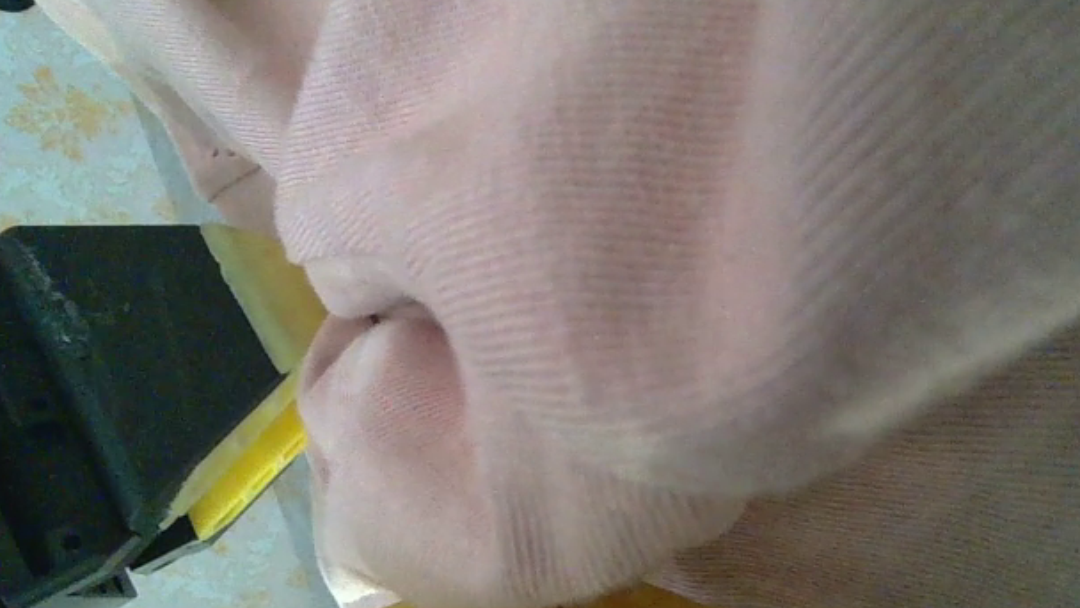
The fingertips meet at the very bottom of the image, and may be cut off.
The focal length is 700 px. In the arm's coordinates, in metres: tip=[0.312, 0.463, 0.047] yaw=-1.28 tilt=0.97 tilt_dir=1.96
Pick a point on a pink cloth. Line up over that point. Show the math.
Pink cloth: pixel (677, 180)
Going straight down, the gripper lands at: (666, 524)
Gap right in the picture ≈ 0.013 m
Gap up in the picture ≈ 0.061 m
Picture right, in the arm's axes = (cos(yaw), sin(yaw)) = (cos(-1.28), sin(-1.28)) = (0.287, -0.958)
Picture up, in the arm's axes = (-sin(yaw), cos(yaw)) = (0.958, 0.287)
Move = gap right * picture right + gap up * picture up = 0.013 * (0.287, -0.958) + 0.061 * (0.958, 0.287) = (0.062, 0.005) m
Goal = tip + move = (0.312, 0.463) + (0.062, 0.005) = (0.374, 0.468) m
Distance to move = sqrt(0.062^2 + 0.005^2) = 0.062 m
Lined up before the move (within 0.02 m)? 0.062 >= 0.02, so no
